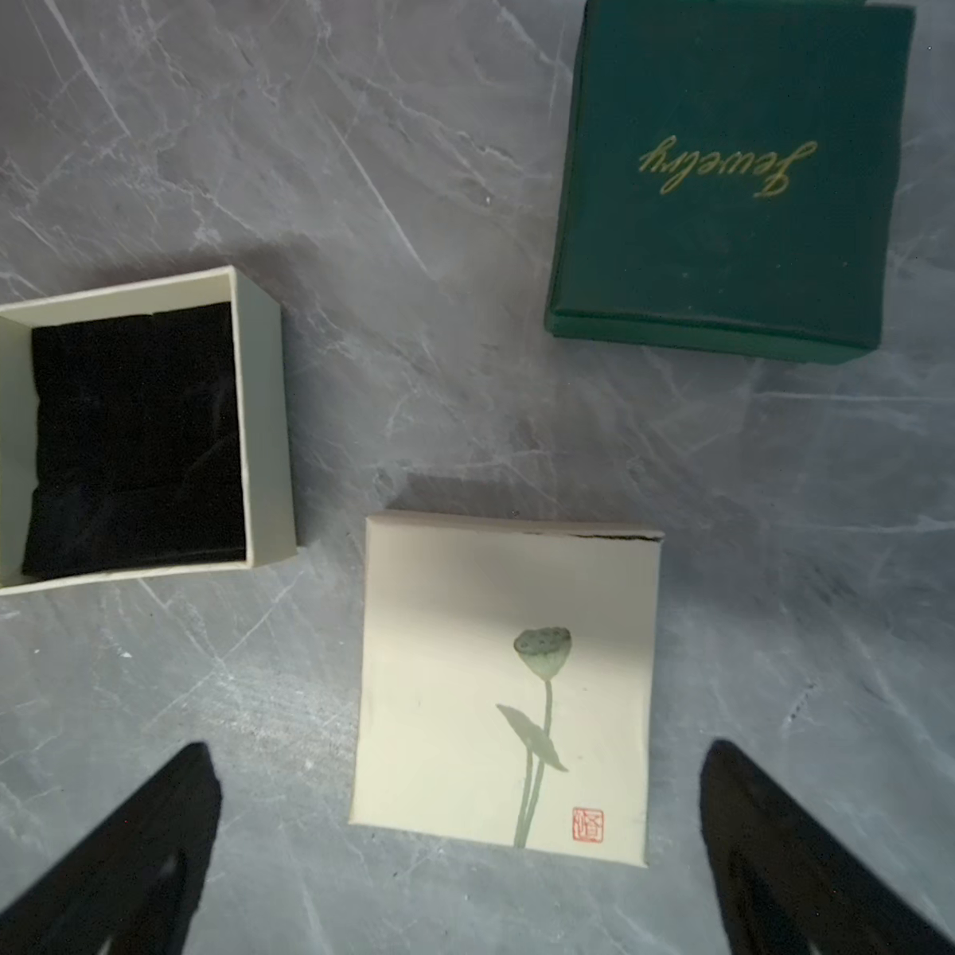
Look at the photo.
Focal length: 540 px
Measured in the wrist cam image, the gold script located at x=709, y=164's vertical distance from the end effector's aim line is 0.091 m up.
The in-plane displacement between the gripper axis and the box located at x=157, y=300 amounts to 0.097 m left and 0.056 m up.
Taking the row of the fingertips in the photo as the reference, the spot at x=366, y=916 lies below it.
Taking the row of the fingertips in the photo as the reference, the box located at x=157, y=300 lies above it.
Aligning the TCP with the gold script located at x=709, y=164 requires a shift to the right.
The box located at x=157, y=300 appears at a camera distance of 0.171 m.
